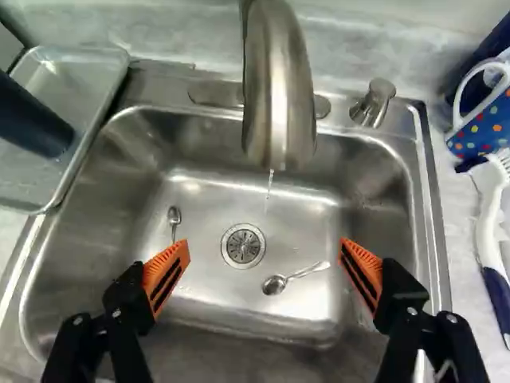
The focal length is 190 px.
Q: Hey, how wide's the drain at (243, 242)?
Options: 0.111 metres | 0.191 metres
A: 0.111 metres
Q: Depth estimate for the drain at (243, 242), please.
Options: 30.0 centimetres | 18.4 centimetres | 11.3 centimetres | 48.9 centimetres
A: 48.9 centimetres
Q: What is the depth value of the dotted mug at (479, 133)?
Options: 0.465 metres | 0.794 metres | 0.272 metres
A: 0.272 metres
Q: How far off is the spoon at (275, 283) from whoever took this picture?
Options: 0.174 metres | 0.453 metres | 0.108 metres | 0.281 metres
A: 0.453 metres
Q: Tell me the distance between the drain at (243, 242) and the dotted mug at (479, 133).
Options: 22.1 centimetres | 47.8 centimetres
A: 47.8 centimetres
